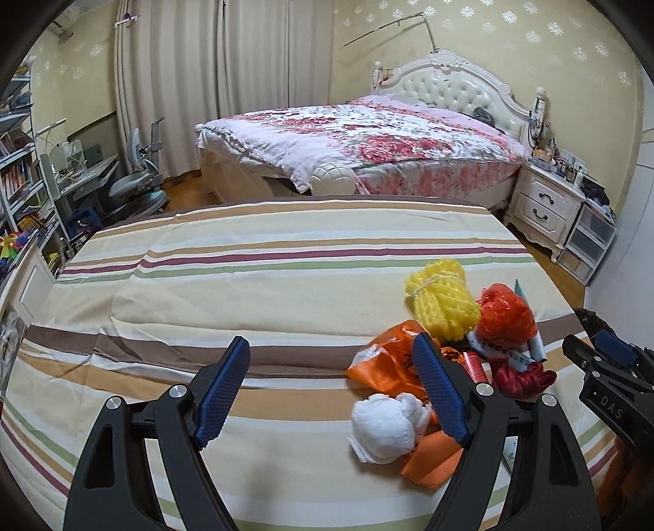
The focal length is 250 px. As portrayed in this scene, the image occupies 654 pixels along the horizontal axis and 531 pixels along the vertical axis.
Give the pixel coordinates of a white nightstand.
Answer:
[544, 204]

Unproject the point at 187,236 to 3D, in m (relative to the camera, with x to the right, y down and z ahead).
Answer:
(-0.200, -0.053, 0.306)

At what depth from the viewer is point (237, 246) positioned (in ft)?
0.94

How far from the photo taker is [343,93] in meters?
2.64

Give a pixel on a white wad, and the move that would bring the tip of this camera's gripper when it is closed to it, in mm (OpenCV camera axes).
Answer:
[381,426], offset (27, 46, -17)

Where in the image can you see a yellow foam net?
(443, 304)

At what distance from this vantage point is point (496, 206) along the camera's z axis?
4.448ft

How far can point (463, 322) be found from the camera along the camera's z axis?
16.2 centimetres

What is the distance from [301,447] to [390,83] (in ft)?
9.91

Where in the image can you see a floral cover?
(368, 135)

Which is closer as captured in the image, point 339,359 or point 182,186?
point 339,359

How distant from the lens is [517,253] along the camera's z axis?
0.28m

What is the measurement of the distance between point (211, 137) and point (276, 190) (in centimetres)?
95.7

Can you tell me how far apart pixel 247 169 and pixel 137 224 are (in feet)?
1.65

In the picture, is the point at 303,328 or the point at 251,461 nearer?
the point at 251,461

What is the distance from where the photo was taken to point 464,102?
5.184 feet

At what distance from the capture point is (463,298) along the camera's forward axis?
16.8cm

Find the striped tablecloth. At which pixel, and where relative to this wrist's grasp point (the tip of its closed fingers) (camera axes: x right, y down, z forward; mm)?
(253, 286), offset (-75, -23, 107)

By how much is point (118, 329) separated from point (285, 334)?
0.18 metres

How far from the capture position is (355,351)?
0.19m

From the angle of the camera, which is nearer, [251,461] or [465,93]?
[251,461]

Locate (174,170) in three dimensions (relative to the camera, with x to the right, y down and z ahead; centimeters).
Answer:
(-168.0, -111.9, 214.6)

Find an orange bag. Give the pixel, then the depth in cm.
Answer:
[386,362], 15.3 cm
